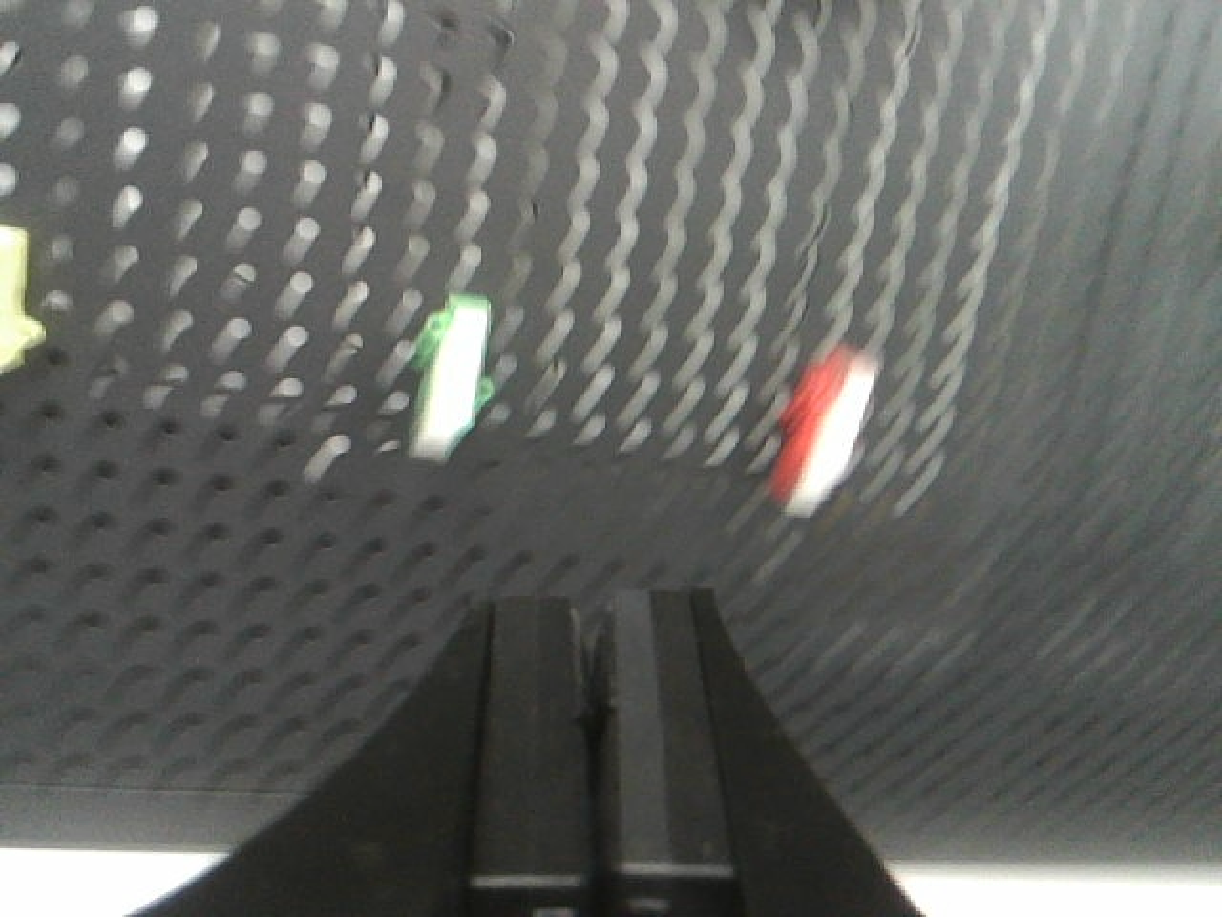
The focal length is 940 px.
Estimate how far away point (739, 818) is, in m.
0.07
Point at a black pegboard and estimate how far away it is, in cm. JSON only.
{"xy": [690, 195], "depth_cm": 30.5}
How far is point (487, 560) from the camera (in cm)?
31.6
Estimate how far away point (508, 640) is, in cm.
10.0
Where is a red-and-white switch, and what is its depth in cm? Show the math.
Pixel: (825, 415)
Edges: (793, 515), (844, 347)
Size in pixels = √((844 - 793)² + (515 - 347)²) = 176 px
Real size ≈ 6.2 cm
Depth = focal length × real size / size in pixels = 940 × 6.2 / 176 = 33.1 cm
